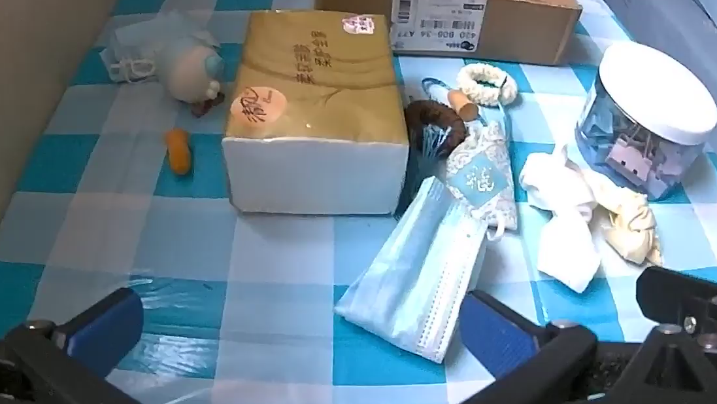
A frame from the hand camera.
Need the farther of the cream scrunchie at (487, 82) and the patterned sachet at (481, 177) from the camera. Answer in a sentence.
The cream scrunchie is farther.
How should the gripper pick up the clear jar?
Grip it gently around its sides and keep it upright, rather than lifting it by the lid.
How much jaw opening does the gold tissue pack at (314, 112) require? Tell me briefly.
Around 9.3 cm across.
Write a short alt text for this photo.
A robot gripper reaches over a checked tablecloth scattered with small household items.
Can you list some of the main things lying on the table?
Gold-topped box, face mask, lidded jar, scrunchies, small pouch, cardboard box
